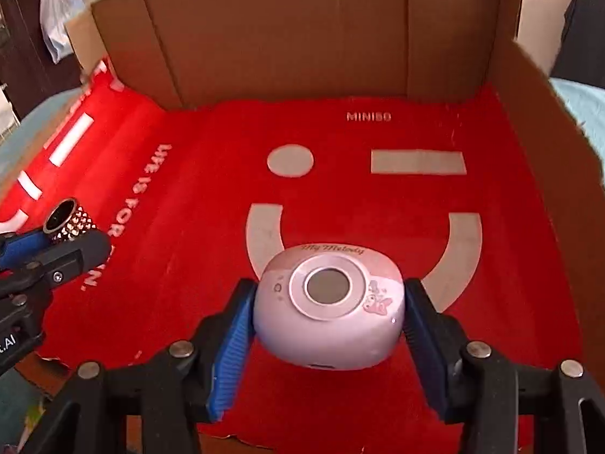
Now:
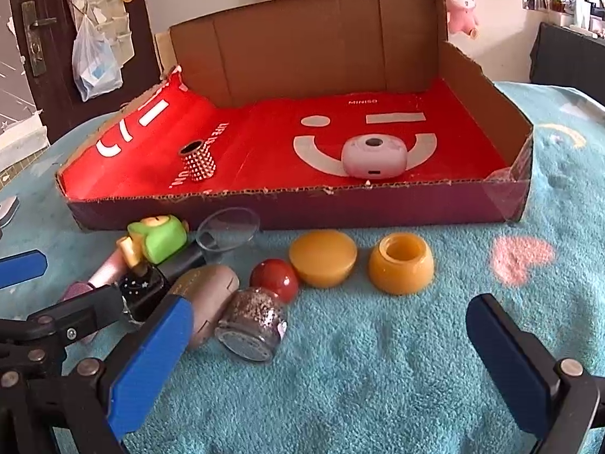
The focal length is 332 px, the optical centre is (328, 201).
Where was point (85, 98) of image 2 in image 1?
[56, 59]
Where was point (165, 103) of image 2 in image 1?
[89, 119]
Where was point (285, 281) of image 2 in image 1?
out of view
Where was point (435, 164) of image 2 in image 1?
[478, 304]
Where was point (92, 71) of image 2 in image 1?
[62, 28]
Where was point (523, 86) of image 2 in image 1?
[588, 94]
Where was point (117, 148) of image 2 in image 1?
[21, 216]
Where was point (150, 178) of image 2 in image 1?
hidden
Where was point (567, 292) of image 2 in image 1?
out of view
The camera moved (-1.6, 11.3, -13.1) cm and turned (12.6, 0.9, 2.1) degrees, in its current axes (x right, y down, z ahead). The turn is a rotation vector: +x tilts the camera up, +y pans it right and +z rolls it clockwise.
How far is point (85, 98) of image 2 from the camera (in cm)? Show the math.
In image 1: (56, 59)
Lens distortion: too large to triangulate
Depth: about 88.2 cm
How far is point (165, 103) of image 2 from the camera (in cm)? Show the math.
In image 1: (89, 119)
Lens distortion: too large to triangulate
Depth: about 37.7 cm
